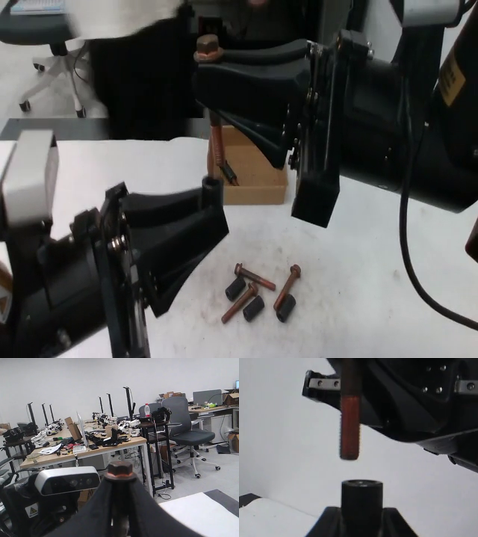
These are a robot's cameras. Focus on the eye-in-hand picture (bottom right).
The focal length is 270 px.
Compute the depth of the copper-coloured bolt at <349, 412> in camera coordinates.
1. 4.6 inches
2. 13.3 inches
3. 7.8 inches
1.
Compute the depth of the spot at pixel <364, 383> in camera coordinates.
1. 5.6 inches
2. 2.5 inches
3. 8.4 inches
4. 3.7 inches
1.
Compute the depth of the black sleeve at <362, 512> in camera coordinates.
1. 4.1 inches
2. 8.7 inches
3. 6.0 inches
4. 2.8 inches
1.
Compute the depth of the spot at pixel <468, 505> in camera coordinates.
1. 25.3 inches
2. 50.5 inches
1.
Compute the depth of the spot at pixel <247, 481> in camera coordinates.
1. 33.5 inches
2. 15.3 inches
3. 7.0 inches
1.
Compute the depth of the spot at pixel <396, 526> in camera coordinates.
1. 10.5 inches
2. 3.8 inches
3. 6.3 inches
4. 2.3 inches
2.
